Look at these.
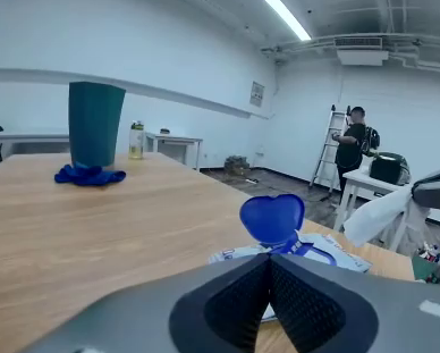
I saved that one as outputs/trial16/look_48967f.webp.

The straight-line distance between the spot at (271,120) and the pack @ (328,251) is 4.5m.
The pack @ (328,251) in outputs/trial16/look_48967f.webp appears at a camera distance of 0.2m.
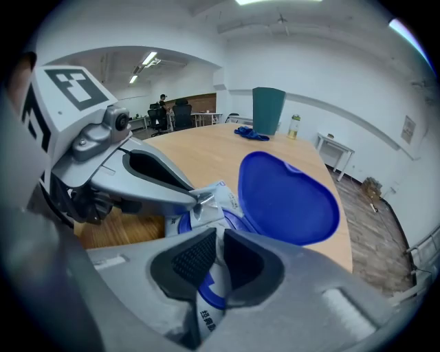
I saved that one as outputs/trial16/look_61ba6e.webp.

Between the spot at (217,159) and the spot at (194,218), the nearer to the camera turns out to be the spot at (194,218).
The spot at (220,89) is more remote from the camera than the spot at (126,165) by 2.5m.
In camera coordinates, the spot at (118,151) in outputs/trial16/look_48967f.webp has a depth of 2.6m.
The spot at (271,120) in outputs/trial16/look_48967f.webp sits 4.3m from the camera.
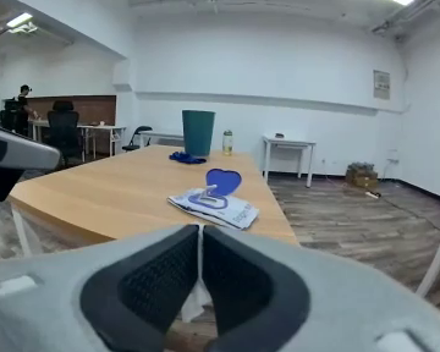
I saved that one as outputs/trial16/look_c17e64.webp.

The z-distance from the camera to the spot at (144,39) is 2.8m.
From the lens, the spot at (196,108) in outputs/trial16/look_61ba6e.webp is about 3.4m away.
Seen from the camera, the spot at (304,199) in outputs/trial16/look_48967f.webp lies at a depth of 2.6m.
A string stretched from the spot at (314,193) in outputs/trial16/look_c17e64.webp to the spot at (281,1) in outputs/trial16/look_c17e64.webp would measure 3.2m.
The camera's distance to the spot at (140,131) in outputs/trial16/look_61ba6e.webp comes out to 4.1m.
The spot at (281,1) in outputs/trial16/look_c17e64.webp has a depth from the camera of 2.2m.
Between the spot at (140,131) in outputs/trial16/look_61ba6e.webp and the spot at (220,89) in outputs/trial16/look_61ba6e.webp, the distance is 4.2m.
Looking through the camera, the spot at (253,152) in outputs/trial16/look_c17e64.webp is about 3.3m away.
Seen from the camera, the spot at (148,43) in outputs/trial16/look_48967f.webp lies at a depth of 2.2m.
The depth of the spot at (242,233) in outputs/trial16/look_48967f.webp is 0.3m.
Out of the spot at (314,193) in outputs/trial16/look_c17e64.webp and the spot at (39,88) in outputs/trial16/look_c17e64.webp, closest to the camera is the spot at (314,193) in outputs/trial16/look_c17e64.webp.
